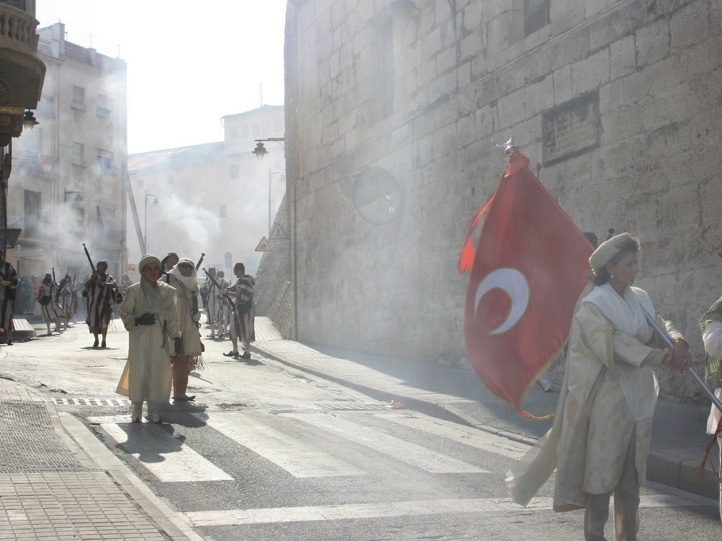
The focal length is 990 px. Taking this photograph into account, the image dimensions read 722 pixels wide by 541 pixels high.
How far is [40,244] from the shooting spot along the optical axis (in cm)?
5276

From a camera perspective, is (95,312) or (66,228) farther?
(66,228)

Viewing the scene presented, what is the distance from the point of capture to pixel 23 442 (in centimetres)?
759

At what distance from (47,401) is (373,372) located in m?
6.04

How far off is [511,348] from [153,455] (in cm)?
294

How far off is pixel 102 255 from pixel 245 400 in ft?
163

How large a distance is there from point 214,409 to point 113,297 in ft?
32.6

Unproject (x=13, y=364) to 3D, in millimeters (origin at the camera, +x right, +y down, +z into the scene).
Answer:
(-4927, 1328, 13918)

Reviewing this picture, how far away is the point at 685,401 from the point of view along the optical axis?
10.1 m

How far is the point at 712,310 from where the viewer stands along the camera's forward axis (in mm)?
5352

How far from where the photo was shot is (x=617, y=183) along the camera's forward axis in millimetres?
11164

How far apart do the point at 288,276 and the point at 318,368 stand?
54.7ft

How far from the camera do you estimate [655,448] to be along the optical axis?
774cm

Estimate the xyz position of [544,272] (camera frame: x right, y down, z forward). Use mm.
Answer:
(1390, 15, 7499)

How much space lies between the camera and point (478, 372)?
7.42m

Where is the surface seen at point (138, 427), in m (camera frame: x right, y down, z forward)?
(-2.08, 1.47, 9.20)

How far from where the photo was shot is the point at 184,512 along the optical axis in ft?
19.3

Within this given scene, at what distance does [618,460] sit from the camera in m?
4.70

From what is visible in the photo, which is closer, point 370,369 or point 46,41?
point 370,369

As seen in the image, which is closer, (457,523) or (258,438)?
(457,523)

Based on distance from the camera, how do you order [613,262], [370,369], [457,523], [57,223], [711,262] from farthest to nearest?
1. [57,223]
2. [370,369]
3. [711,262]
4. [457,523]
5. [613,262]

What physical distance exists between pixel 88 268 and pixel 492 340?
2068 inches

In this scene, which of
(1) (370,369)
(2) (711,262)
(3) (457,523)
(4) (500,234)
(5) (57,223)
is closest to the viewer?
(3) (457,523)
